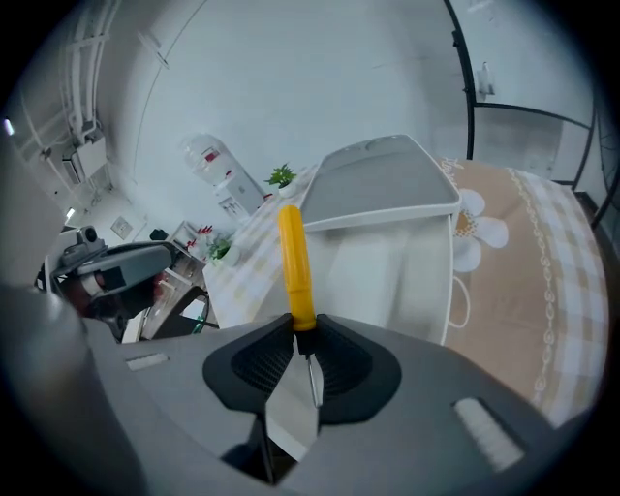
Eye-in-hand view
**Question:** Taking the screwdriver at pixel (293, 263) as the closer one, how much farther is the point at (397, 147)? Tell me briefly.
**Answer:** It's 8.9 centimetres farther away.

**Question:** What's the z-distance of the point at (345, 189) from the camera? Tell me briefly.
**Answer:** About 18.5 centimetres.

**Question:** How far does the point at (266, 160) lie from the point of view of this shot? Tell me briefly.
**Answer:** It's 102.9 centimetres away.

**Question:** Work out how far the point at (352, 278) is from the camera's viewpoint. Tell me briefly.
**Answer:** Close to 18.0 centimetres.

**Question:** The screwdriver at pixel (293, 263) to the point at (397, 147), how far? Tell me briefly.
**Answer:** Approximately 25.3 centimetres.

